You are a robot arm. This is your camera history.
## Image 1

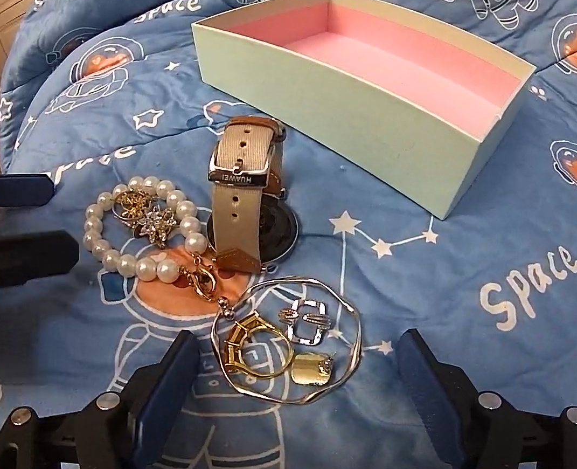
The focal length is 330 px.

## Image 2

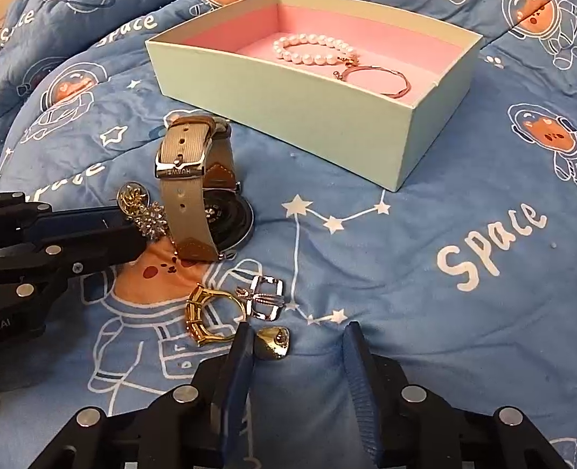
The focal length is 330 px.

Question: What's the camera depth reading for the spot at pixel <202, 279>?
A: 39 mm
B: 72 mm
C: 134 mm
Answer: C

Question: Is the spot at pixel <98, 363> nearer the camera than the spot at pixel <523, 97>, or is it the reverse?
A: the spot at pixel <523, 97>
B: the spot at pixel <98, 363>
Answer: B

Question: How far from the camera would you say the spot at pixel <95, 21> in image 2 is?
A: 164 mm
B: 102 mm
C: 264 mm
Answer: C

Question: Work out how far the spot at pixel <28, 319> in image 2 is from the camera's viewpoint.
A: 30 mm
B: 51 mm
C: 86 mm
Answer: C

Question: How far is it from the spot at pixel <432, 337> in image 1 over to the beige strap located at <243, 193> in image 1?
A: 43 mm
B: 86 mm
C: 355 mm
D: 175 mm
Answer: B

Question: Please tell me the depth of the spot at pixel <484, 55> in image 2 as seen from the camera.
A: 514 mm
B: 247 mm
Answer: B

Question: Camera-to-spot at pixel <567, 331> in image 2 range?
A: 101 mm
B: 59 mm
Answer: A

